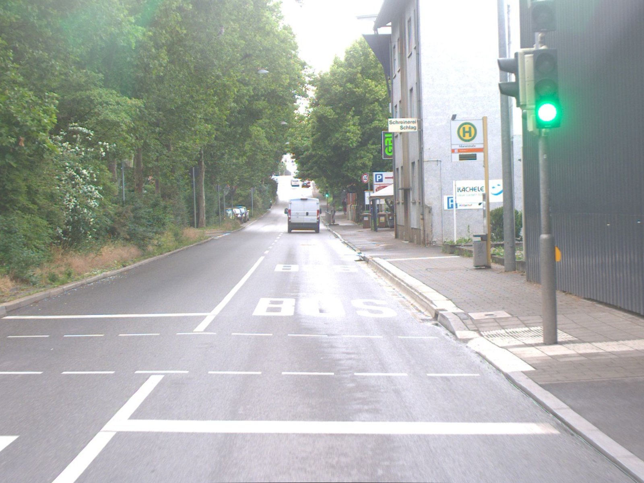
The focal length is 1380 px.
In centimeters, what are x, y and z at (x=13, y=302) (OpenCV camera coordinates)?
(-491, 96, 2193)

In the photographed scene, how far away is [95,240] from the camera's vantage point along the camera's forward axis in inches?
1310

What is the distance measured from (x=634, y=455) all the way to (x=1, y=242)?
1842 centimetres

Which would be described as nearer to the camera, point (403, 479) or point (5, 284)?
point (403, 479)

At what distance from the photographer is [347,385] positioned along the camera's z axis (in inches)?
493

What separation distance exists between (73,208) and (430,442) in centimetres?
2106

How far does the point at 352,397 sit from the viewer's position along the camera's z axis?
38.0 feet

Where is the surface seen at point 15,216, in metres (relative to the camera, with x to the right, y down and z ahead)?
(-5.76, -0.47, 25.94)

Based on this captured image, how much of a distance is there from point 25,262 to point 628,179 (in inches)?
466

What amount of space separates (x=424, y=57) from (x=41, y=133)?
98.2 feet

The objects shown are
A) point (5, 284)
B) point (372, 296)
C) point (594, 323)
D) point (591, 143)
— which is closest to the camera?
point (594, 323)

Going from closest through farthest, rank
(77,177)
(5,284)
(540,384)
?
(540,384)
(5,284)
(77,177)

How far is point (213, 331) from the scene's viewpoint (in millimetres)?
17360

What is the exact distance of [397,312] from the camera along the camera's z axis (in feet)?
70.7

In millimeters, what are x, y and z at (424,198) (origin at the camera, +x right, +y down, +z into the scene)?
(4185, -1739, 56431)

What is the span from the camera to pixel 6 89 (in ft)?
101

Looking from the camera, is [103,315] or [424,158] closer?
[103,315]

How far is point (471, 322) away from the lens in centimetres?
1816

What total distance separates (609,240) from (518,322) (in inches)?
100

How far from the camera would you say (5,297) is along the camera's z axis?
74.6 ft

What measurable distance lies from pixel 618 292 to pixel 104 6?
1644 cm

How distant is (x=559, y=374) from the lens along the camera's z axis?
12.8 meters
